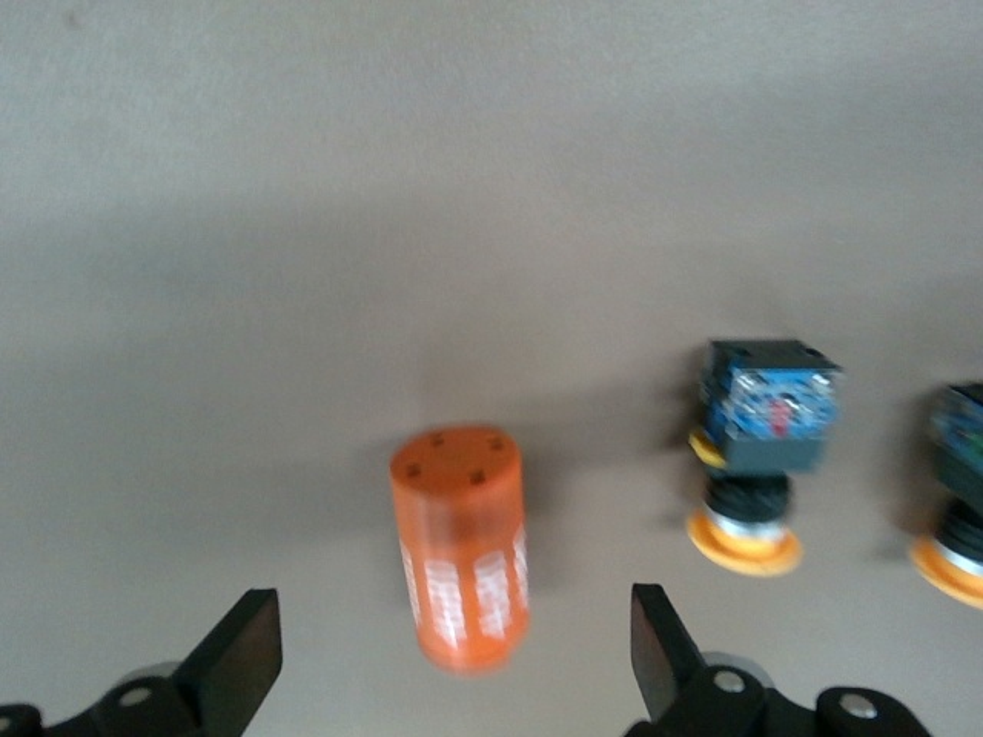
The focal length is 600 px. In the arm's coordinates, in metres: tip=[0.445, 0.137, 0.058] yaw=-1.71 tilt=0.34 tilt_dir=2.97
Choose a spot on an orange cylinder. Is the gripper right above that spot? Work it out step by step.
Orange cylinder: pixel (461, 550)
Going straight down, the gripper lands at: (465, 529)
Error right in the picture ~ -0.002 m
Error up in the picture ~ -0.008 m
Picture right, in the arm's axes = (cos(yaw), sin(yaw)) = (cos(-1.71), sin(-1.71)) = (-0.139, -0.990)
Picture up, in the arm's axes = (-sin(yaw), cos(yaw)) = (0.990, -0.139)
Move = error right * picture right + error up * picture up = -0.002 * (-0.139, -0.990) + (-0.008) * (0.990, -0.139) = (-0.008, 0.003) m
Target = tip + move = (0.445, 0.137) + (-0.008, 0.003) = (0.437, 0.140) m
Length of the move = sqrt((-0.008)**2 + 0.003**2) = 0.009 m
Lined up (within 0.02 m)? 0.009 < 0.02, so yes
